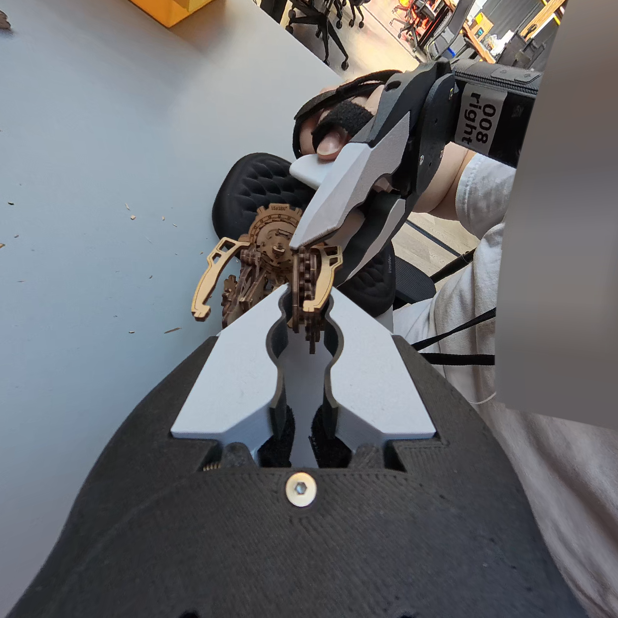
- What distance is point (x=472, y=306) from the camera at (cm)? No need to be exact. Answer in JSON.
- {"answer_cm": 28}
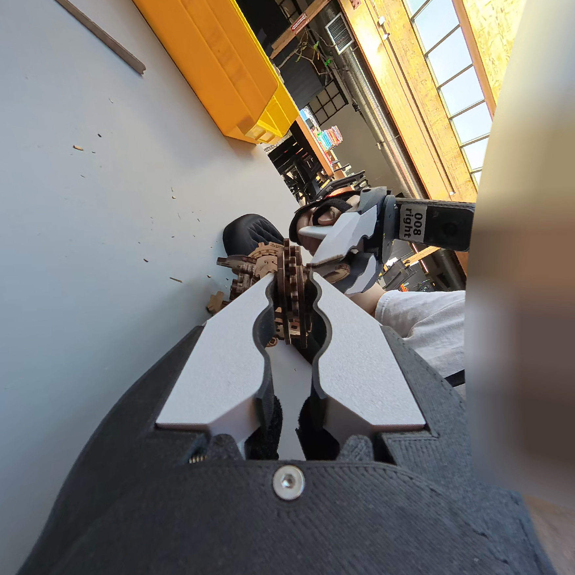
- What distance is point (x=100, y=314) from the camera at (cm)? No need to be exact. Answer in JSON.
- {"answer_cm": 12}
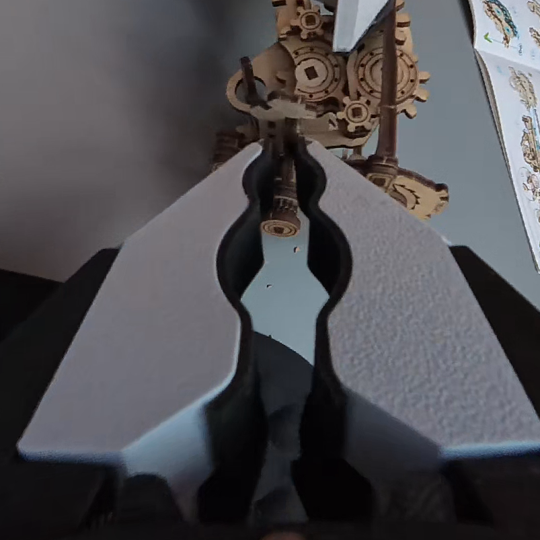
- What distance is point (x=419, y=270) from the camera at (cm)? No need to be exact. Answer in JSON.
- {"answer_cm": 9}
